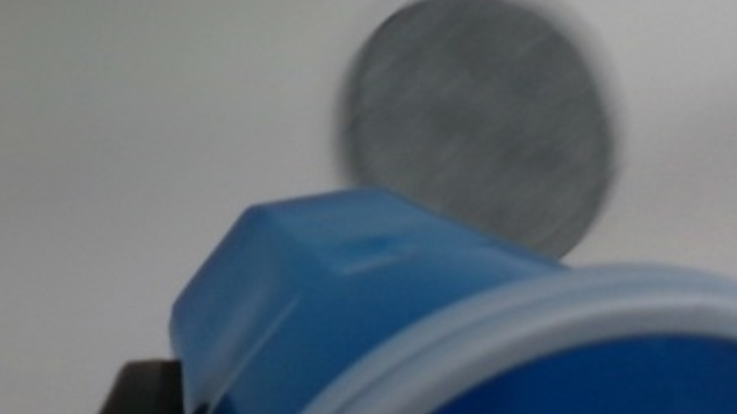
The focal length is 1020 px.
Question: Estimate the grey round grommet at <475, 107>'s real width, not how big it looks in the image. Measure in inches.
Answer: Around 3.3 inches across.

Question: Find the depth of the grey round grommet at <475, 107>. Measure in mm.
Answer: 308 millimeters, roughly.

